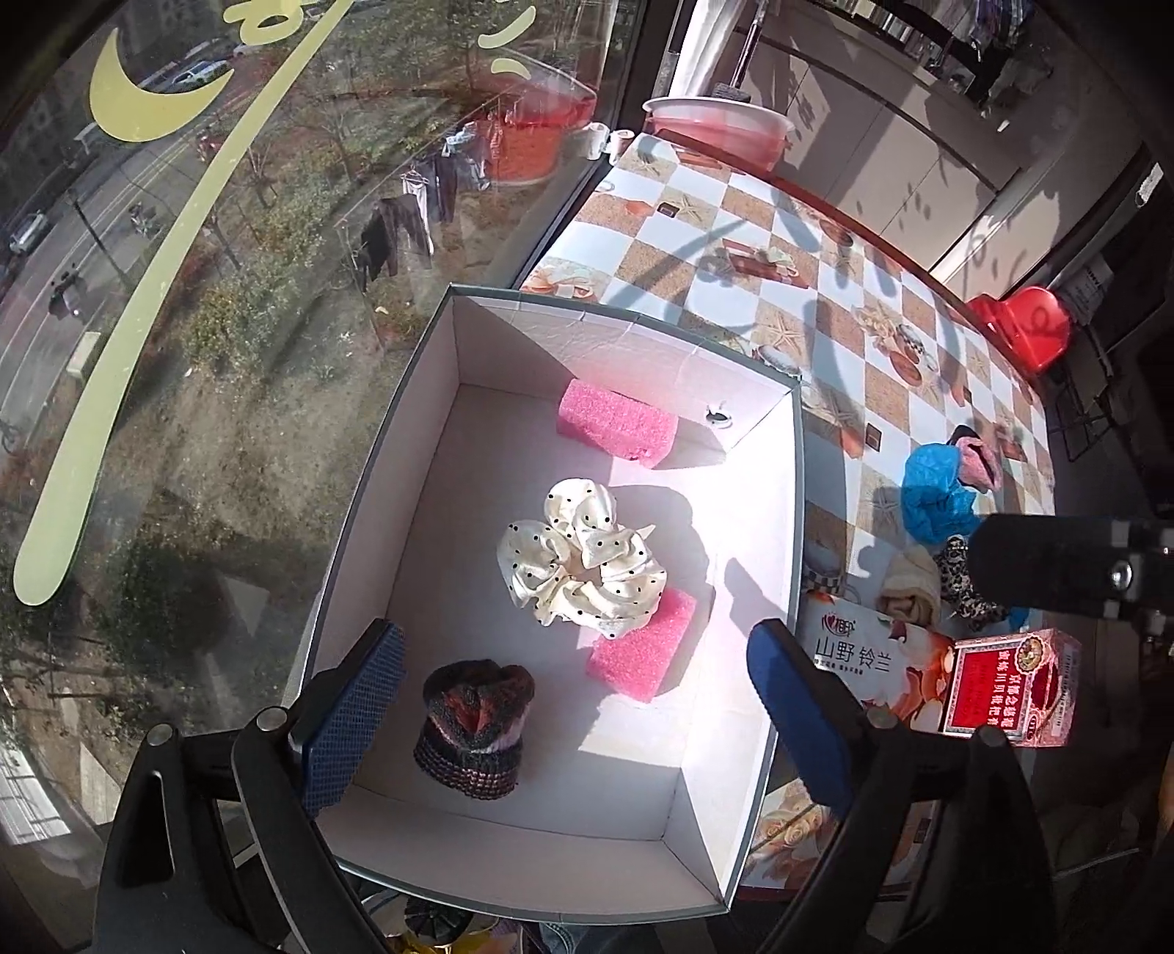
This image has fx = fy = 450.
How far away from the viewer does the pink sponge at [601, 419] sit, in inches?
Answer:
10.4 in
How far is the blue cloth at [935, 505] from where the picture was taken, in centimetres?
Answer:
30.6 cm
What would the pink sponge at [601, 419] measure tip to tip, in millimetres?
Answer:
71 mm
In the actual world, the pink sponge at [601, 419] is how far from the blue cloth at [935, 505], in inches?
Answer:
12.3 in
